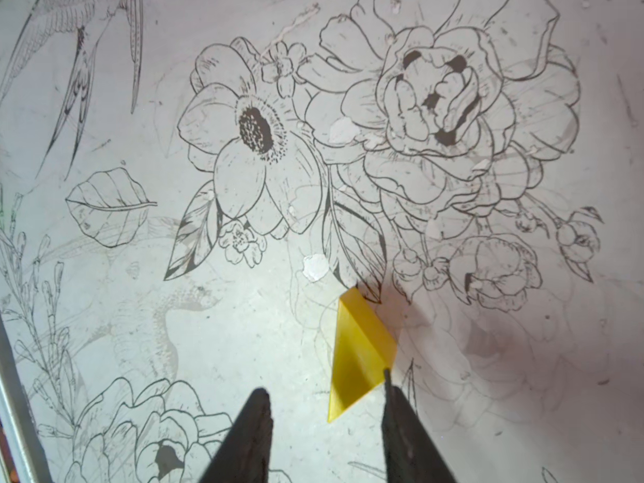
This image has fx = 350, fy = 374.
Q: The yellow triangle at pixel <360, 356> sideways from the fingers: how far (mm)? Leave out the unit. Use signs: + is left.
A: -11
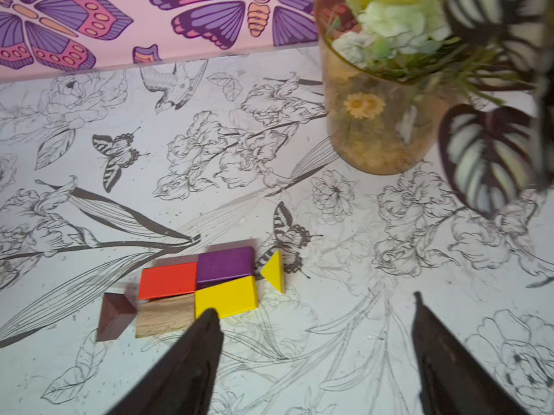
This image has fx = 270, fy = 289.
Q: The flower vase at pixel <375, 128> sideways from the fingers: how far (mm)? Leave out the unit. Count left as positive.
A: -57
